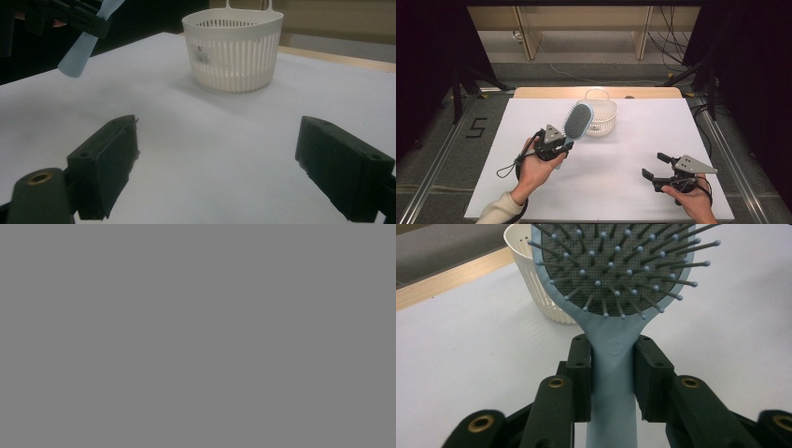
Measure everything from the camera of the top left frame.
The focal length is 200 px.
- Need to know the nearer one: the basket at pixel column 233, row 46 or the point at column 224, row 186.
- the point at column 224, row 186
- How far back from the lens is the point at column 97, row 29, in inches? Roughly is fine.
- about 10 inches
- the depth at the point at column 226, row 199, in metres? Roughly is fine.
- about 0.18 metres
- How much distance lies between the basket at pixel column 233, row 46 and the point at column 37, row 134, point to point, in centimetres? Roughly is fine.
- about 30 centimetres
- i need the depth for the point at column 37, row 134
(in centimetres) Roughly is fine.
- about 28 centimetres
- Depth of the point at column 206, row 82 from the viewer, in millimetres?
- about 333 millimetres
